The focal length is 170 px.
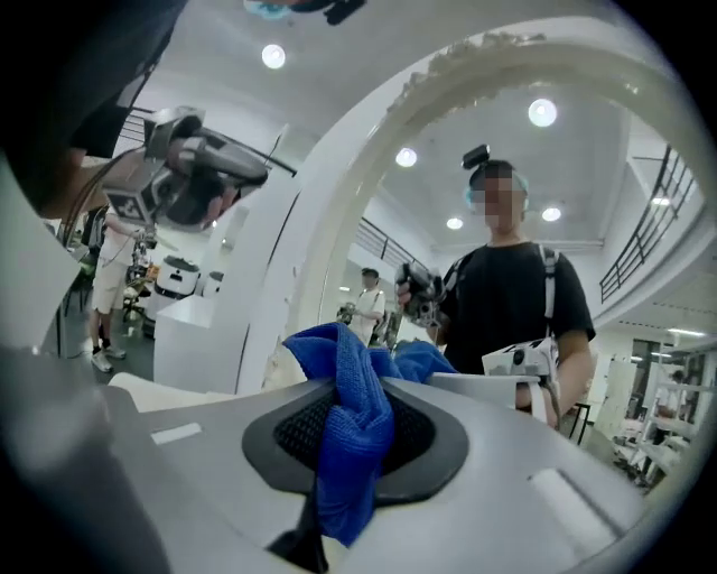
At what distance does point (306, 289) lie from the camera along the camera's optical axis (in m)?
0.27

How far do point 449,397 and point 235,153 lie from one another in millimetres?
289

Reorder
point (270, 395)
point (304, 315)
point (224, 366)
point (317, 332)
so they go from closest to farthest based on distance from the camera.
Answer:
point (270, 395), point (317, 332), point (304, 315), point (224, 366)

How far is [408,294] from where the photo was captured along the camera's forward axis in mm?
397

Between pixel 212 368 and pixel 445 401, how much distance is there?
1311 mm

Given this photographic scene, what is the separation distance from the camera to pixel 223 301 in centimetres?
91.1

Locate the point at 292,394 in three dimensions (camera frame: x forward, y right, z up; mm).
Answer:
(74, -32, -51)

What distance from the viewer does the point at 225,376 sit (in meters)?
0.87

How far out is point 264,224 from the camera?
3.408 ft

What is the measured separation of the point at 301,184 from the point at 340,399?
141.0cm

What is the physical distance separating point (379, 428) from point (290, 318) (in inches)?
9.09

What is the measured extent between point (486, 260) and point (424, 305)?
29.6cm

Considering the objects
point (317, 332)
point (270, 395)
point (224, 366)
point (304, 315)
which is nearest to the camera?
point (270, 395)

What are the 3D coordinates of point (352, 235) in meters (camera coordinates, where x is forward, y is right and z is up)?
(0.306, -0.009, 0.101)

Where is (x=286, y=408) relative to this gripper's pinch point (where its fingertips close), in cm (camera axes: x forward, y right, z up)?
(-4.6, -2.3, 0.2)

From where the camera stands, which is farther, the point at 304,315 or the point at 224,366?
the point at 224,366

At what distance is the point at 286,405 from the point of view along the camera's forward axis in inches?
2.48

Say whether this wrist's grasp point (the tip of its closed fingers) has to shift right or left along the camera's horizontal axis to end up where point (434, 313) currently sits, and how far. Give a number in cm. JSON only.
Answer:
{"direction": "right", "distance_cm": 20.7}

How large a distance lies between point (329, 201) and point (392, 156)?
0.525 ft

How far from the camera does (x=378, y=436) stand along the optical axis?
0.07 m

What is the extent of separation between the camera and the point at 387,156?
0.28 meters

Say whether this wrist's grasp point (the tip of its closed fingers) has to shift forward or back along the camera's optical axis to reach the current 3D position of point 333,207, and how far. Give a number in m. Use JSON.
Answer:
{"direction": "forward", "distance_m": 0.176}

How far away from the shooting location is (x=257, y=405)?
0.06 metres

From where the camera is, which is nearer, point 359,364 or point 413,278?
point 359,364

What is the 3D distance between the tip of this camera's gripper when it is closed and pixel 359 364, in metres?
0.02

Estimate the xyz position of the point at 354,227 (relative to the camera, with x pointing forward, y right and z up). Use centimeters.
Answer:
(30.6, -0.5, 11.9)

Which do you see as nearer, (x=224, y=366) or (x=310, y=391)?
(x=310, y=391)
